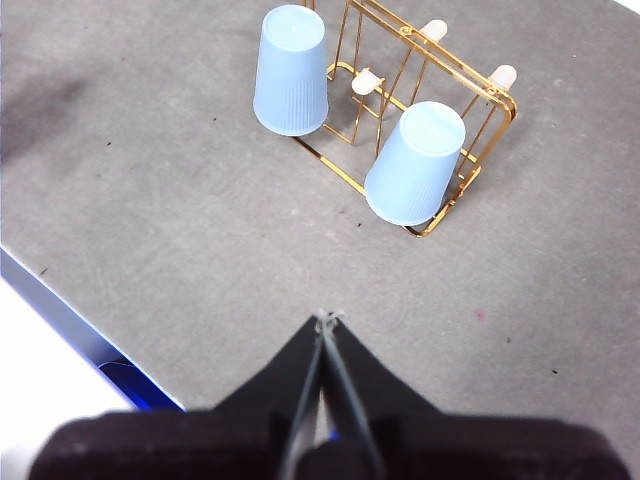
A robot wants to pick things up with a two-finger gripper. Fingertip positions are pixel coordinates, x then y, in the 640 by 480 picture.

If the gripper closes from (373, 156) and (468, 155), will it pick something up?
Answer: Yes

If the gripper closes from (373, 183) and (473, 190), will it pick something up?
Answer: No

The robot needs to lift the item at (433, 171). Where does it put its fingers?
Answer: [[376, 138], [463, 177]]

